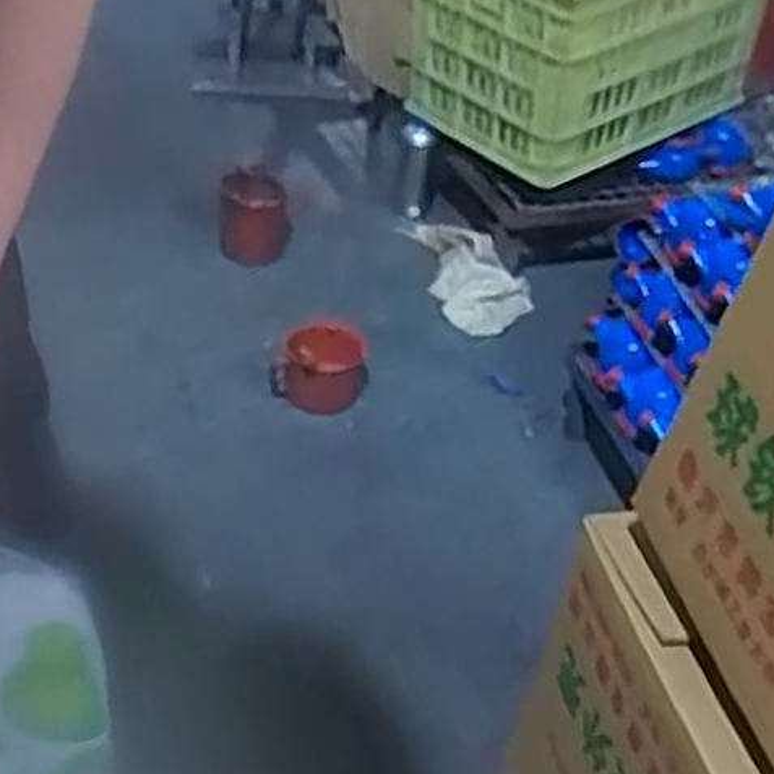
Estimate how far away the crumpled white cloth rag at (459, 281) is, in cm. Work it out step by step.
Opposite edges: (420, 222), (504, 333)
True size ≈ 22.9 cm
Size in pixels = √((504 − 420)² + (333 − 222)²) = 139 px
Focal length ≈ 1180 px
Depth = focal length × true size / size in pixels = 1180 × 22.9 / 139 = 194.4 cm
